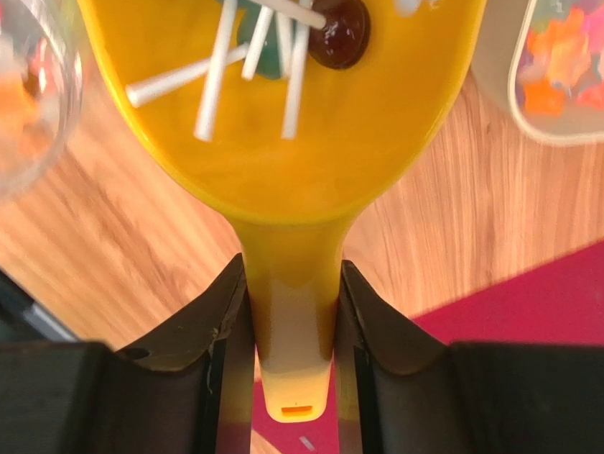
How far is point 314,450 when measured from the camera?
42.8 cm

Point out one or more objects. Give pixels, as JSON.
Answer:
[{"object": "yellow scoop", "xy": [305, 130]}]

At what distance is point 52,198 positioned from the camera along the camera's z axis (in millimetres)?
217

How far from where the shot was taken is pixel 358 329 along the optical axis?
8.7cm

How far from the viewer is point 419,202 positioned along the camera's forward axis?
263 millimetres

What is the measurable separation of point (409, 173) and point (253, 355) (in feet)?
0.532

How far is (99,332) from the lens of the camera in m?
0.279

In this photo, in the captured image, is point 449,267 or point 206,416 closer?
point 206,416

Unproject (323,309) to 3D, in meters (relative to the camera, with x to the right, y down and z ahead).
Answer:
(0.005, 0.019, 0.109)

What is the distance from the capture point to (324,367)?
4.72 inches

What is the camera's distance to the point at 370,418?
2.48 inches

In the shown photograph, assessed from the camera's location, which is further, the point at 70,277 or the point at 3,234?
the point at 70,277

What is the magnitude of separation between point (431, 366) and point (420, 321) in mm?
308

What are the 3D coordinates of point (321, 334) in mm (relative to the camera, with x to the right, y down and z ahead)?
(5, 26, 114)

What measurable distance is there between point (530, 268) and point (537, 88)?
0.509 ft

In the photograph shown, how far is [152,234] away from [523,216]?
22.1cm

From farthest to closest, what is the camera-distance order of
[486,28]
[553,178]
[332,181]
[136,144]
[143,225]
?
[553,178] → [143,225] → [136,144] → [486,28] → [332,181]

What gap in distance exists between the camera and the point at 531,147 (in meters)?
0.253
